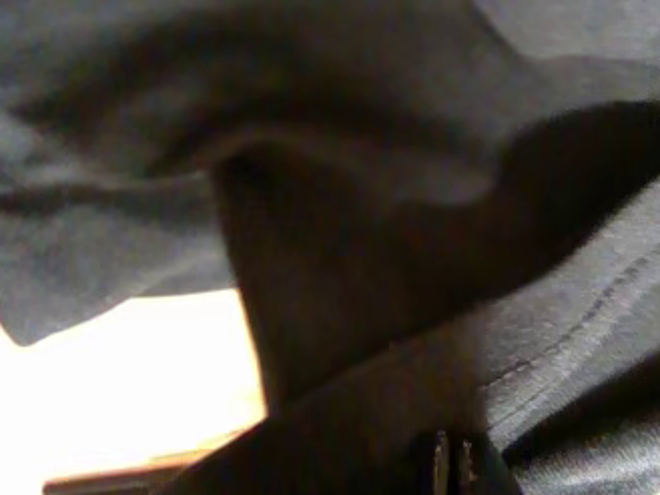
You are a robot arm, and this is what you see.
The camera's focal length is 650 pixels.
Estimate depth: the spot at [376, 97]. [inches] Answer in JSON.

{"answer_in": 5.5}

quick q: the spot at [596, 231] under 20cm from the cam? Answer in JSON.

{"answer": true}

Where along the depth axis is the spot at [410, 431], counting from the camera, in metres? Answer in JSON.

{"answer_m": 0.129}

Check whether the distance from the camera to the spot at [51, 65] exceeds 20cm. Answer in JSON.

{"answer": false}

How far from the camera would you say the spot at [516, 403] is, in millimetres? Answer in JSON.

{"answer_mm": 142}

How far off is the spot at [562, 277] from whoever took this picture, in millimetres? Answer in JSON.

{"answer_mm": 146}

